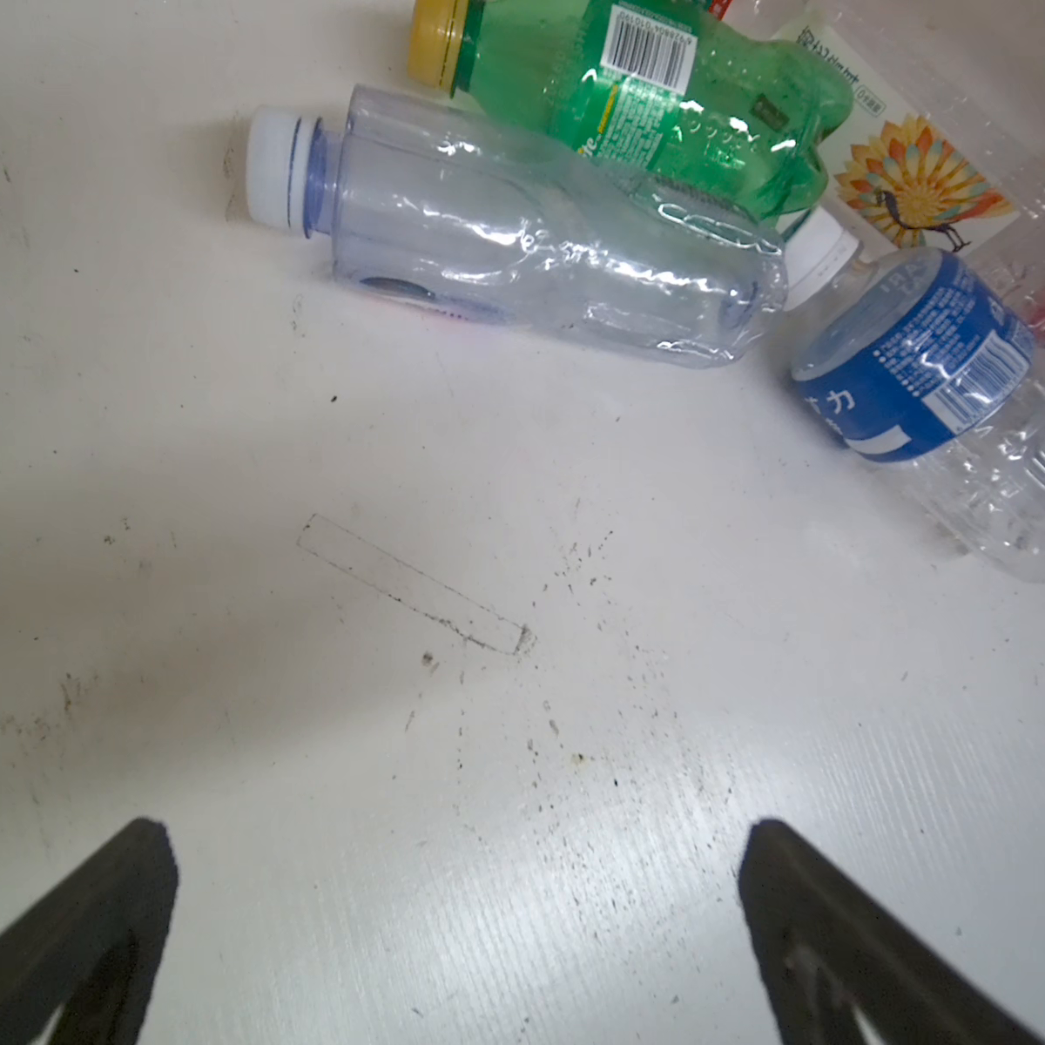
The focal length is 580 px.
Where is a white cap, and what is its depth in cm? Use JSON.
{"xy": [276, 170], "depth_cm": 17.7}
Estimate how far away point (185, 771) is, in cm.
17.9
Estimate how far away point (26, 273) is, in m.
0.193
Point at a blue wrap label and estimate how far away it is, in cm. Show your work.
Position in the image: (937, 399)
Opposite edges: (887, 330), (971, 426)
Size in the image = √((971 - 887)² + (426 - 330)²) = 128 px
Real size ≈ 4.4 cm
Depth = focal length · real size / size in the image = 580 · 4.4 / 128 = 19.9 cm
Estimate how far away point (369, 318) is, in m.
0.216
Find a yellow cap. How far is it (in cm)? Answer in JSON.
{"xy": [436, 43], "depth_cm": 19.9}
